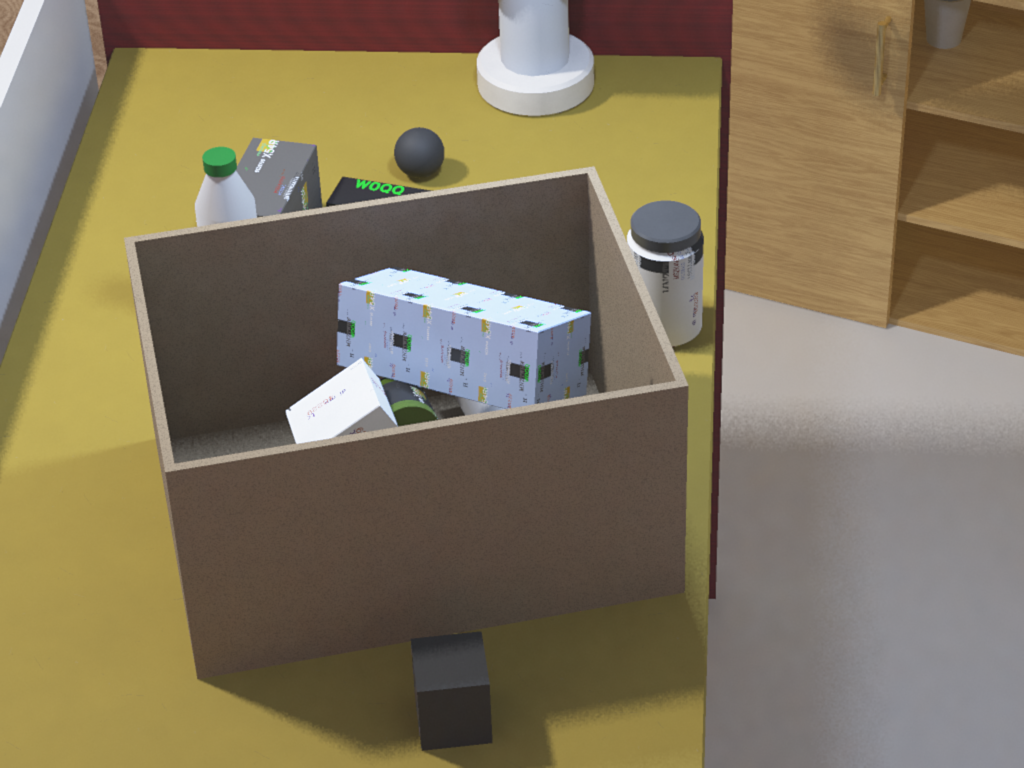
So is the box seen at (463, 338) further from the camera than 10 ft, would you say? Nope
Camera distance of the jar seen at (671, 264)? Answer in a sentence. The camera sees the jar seen at (671, 264) at a depth of 7.5 ft.
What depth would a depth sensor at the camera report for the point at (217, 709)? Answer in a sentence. The point at (217, 709) lies at roughly 6.6 ft from the camera.
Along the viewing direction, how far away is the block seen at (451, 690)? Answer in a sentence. The depth of the block seen at (451, 690) is 6.4 ft.
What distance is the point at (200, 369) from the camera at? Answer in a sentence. The estimated depth of the point at (200, 369) from the camera is 7.3 ft.
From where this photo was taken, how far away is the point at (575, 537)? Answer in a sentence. The point at (575, 537) sits 6.7 ft from the camera.
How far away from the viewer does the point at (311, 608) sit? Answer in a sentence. The distance from the camera to the point at (311, 608) is 6.6 ft.
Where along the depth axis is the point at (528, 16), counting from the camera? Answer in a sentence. The distance between the lens and the point at (528, 16) is 8.5 ft.
